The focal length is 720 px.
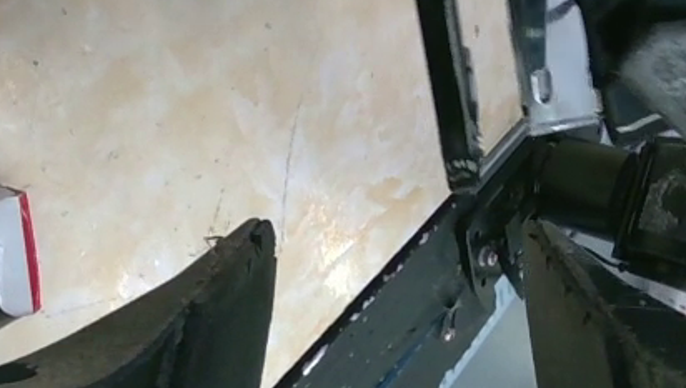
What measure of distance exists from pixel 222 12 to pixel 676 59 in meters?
0.161

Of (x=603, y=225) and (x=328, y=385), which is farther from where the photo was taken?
(x=603, y=225)

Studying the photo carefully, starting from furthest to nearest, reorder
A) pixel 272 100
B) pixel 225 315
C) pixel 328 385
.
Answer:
pixel 328 385, pixel 272 100, pixel 225 315

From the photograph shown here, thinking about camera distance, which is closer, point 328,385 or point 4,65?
point 4,65

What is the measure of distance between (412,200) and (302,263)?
0.086 m

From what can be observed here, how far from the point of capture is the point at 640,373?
0.247 ft

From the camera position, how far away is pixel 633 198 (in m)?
0.428

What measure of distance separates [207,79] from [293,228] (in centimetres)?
8.6

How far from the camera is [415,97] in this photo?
14.25 inches

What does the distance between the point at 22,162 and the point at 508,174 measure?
0.306 meters

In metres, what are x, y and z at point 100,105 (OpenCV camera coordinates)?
(-0.075, -0.028, 0.228)

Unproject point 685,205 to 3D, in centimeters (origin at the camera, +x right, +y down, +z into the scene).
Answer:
(19.6, 0.7, 39.8)

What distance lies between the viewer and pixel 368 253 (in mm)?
369

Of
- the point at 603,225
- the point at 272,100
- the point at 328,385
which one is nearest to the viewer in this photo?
the point at 272,100

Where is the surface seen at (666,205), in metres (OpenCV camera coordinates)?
(0.188, 0.007, 0.406)

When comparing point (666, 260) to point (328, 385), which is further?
point (666, 260)

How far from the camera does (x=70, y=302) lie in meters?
0.241

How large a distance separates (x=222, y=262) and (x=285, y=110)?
17.8 centimetres

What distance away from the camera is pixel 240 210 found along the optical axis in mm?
290

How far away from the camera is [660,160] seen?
415 millimetres

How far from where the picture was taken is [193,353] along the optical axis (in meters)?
0.090

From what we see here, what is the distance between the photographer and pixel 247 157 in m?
0.283

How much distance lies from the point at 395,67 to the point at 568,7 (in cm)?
19.4
